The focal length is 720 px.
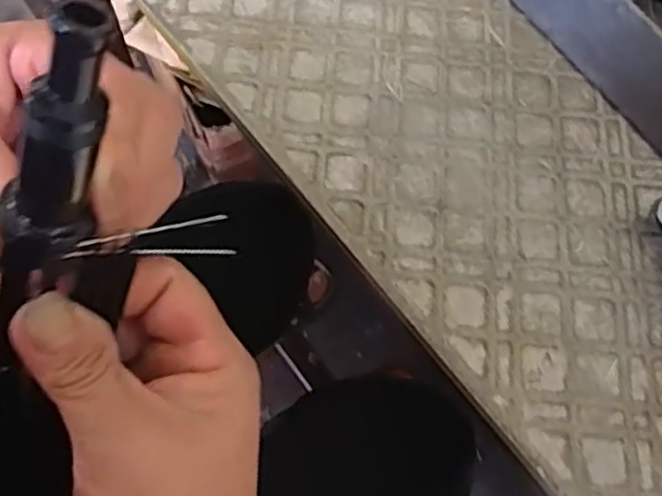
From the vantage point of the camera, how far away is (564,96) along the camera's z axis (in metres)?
0.318

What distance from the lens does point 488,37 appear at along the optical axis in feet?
1.066

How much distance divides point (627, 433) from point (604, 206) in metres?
0.089

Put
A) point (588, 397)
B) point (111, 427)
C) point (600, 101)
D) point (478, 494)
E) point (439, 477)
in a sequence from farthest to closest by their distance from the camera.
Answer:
1. point (478, 494)
2. point (439, 477)
3. point (600, 101)
4. point (588, 397)
5. point (111, 427)

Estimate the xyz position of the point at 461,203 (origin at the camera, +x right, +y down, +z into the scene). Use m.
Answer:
(0.054, -0.020, 0.300)

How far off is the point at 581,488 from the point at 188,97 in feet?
2.490

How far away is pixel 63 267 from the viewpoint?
19.2 centimetres

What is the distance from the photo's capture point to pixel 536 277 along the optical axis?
0.961 ft

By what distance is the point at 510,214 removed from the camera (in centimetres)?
30.0

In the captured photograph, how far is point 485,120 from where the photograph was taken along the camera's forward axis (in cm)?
31.2

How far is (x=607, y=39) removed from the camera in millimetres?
313

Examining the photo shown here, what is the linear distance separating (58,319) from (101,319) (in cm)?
1.7

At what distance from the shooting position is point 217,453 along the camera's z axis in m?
0.219

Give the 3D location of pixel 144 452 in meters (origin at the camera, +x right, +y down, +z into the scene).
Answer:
(-0.052, 0.055, 0.209)

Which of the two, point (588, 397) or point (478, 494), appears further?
point (478, 494)

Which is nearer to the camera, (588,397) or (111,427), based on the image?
(111,427)

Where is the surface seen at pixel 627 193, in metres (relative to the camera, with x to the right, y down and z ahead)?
(0.126, -0.025, 0.308)

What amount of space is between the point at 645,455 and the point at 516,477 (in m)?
0.791

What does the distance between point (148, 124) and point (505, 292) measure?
0.158 metres

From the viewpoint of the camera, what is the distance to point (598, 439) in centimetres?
27.7

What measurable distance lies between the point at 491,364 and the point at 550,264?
0.048 m

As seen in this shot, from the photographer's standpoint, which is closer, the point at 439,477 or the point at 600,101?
the point at 600,101

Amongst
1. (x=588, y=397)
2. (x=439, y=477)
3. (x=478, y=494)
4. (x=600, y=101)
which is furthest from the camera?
(x=478, y=494)
